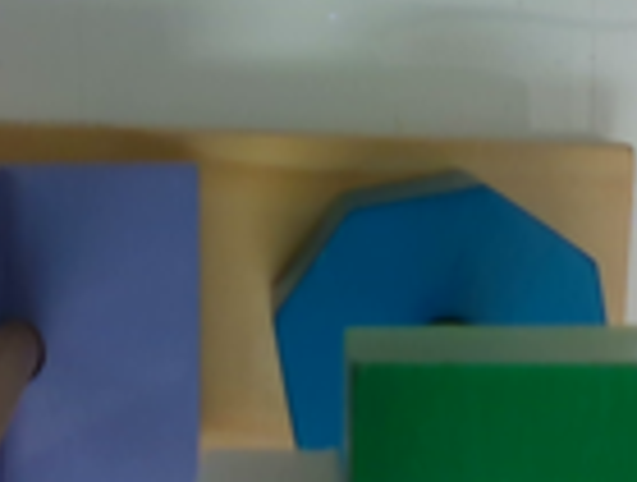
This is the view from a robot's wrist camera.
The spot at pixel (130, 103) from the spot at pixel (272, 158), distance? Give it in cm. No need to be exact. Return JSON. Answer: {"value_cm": 4}
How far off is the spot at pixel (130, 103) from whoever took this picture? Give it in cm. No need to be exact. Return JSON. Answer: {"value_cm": 33}
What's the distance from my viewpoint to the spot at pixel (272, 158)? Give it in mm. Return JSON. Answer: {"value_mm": 319}
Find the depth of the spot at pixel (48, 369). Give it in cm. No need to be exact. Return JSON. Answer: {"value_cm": 29}
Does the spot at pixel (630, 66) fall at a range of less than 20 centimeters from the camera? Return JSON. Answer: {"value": false}
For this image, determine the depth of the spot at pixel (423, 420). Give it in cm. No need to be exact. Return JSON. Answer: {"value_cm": 10}
